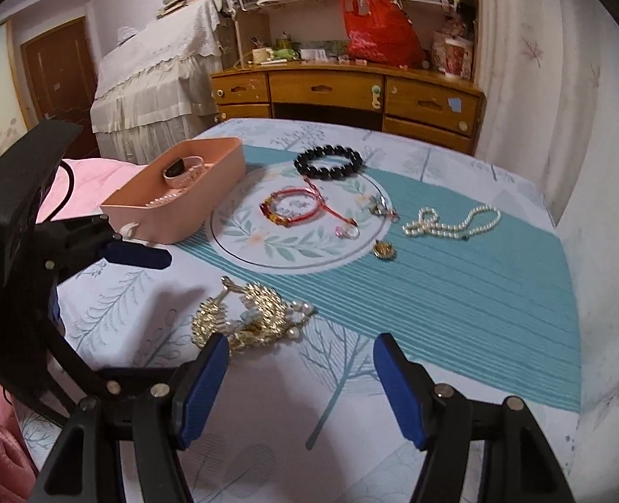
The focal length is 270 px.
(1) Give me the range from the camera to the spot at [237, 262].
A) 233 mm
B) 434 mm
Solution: A) 233 mm
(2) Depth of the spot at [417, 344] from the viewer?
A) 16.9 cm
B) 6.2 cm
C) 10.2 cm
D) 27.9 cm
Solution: A) 16.9 cm
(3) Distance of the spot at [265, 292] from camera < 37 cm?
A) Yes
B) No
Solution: A) Yes
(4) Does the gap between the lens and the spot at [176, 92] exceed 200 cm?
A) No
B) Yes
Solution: A) No
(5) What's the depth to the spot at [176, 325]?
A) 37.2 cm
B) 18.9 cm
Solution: B) 18.9 cm
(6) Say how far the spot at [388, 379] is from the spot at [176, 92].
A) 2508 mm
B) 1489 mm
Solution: B) 1489 mm
